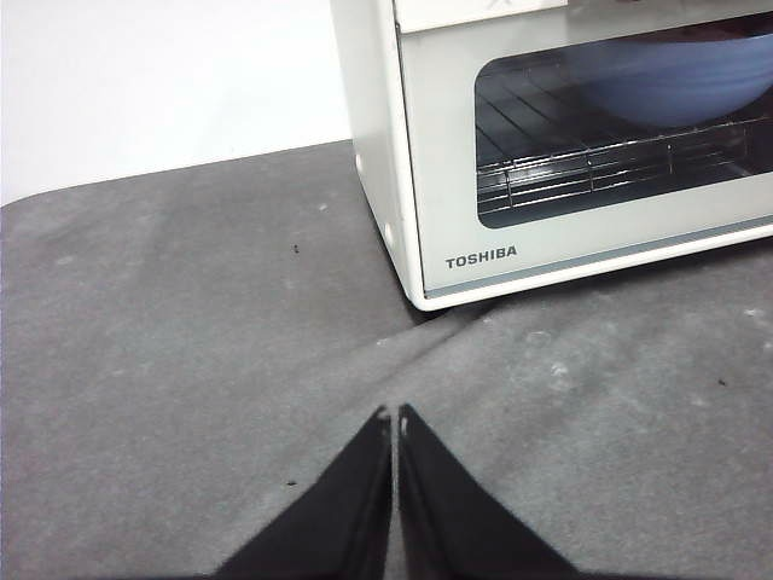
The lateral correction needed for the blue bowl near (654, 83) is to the right.
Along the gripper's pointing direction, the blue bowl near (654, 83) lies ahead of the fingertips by 212 millimetres.
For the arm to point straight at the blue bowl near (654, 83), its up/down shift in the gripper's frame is 71 millimetres up.
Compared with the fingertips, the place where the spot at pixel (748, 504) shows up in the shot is lower.
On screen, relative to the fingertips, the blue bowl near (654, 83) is higher.
